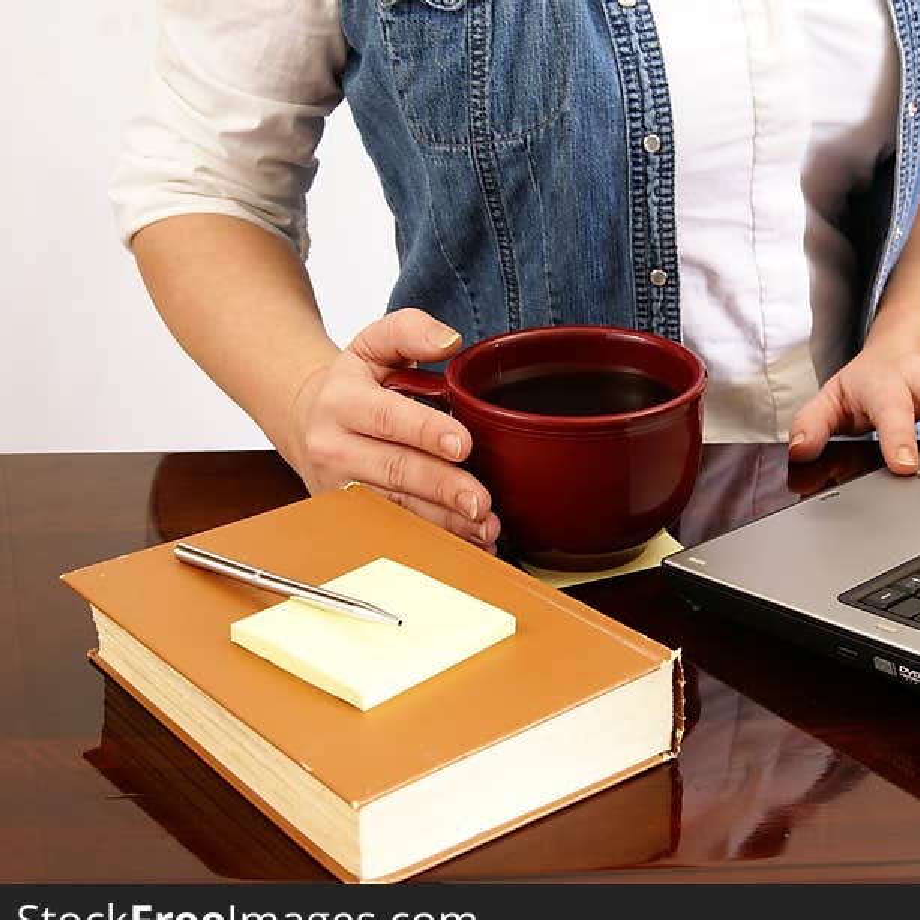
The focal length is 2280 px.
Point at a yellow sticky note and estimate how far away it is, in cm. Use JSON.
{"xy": [371, 643], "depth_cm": 85.0}
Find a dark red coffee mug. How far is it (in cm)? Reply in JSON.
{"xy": [583, 449], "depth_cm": 95.6}
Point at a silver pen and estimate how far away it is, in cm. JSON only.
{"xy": [282, 586], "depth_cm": 88.9}
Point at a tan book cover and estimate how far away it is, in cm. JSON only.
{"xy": [417, 733], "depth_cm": 80.9}
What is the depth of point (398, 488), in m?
1.011
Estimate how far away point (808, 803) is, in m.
0.858
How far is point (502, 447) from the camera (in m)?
0.966
